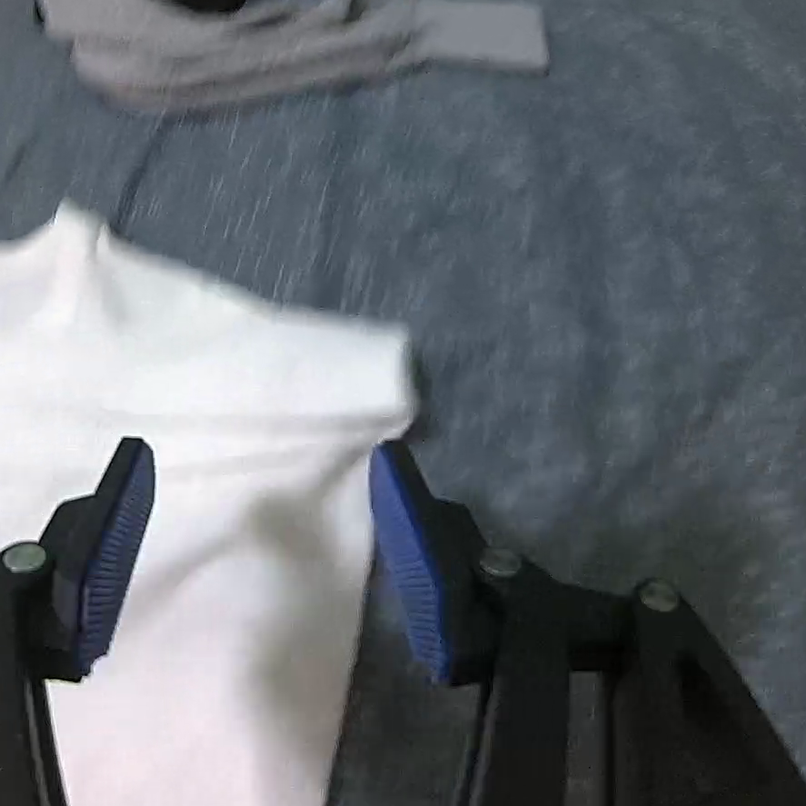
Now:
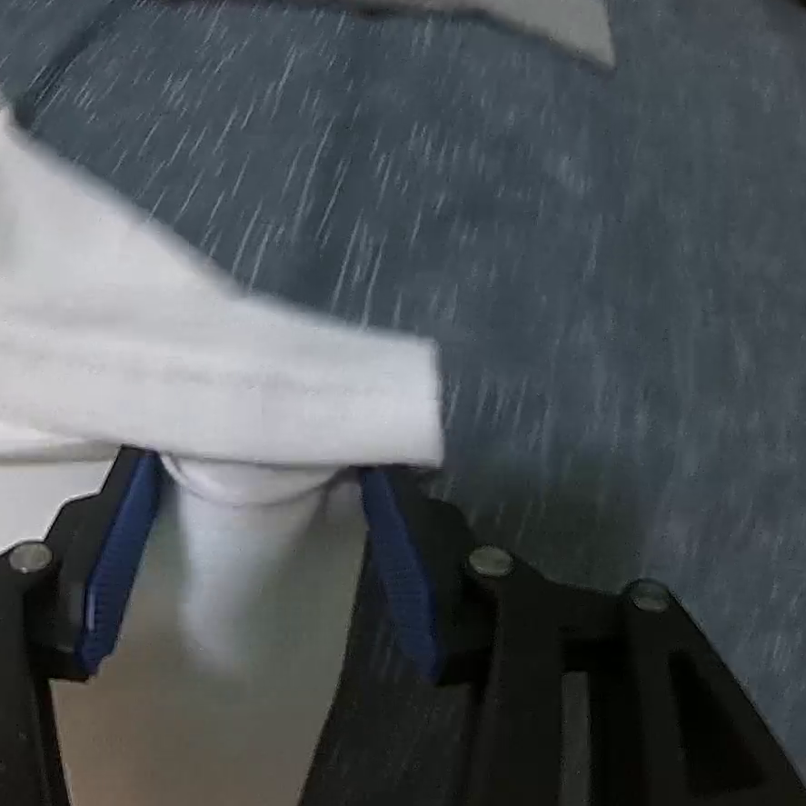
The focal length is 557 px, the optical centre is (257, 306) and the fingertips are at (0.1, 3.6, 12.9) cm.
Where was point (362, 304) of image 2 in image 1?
[361, 305]
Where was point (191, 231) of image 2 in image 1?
[245, 283]
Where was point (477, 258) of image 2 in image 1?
[439, 255]
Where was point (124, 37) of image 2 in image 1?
[173, 157]
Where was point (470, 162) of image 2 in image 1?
[429, 188]
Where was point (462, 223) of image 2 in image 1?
[428, 233]
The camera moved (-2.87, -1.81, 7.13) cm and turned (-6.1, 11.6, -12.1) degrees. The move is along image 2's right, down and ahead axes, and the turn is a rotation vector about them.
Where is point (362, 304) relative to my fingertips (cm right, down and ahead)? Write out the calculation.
In image 1: (361, 305)
Lens distortion: small
With the camera's turn undone = (361, 305) rotated by (6.1, -11.6, 12.1) degrees = (252, 256)
Disparity in x = 252 - 362 = -110 px
Pixels from centre = 252 - 257 = -5 px
Depth = (focal length * move right - pixels from centre * move ahead) / disparity = (557 * (-2.87) - (-5) * 7.13) / (-110) = (-1598.59 - (-35.65)) / (-110) = -1562.94 / (-110) = 14.2 cm
Right of the camera = (x - centre x) * depth / focal length = (362 - 257) * 14.2 / 557 = 2.7 cm
Down from the camera = (y - centre y) * depth / focal length = (304 - 306) * 14.2 / 557 = -0.1 cm
From the fingertips = (right, down, depth) - fingertips = (2.7, -0.1, 14.2) - (0.1, 3.6, 12.9) = (2.6, -3.7, 1.3) cm
Between the fingers? no
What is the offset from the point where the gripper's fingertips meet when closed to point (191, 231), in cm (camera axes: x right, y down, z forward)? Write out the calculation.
In image 1: (245, 283)
Lens distortion: small
With the camera's turn undone = (245, 283) rotated by (6.1, -11.6, 12.1) degrees = (142, 208)
Disparity in x = 142 - 191 = -49 px
Pixels from centre = 142 - 257 = -115 px
Depth = (focal length * move right - pixels from centre * move ahead) / disparity = (557 * (-2.87) - (-115) * 7.13) / (-49) = (-1598.59 - (-819.95)) / (-49) = -778.64 / (-49) = 15.9 cm
Right of the camera = (x - centre x) * depth / focal length = (191 - 257) * 15.9 / 557 = -1.9 cm
Down from the camera = (y - centre y) * depth / focal length = (231 - 306) * 15.9 / 557 = -2.1 cm
From the fingertips = (right, down, depth) - fingertips = (-1.9, -2.1, 15.9) - (0.1, 3.6, 12.9) = (-2.0, -5.7, 3.0) cm
Between the fingers? no
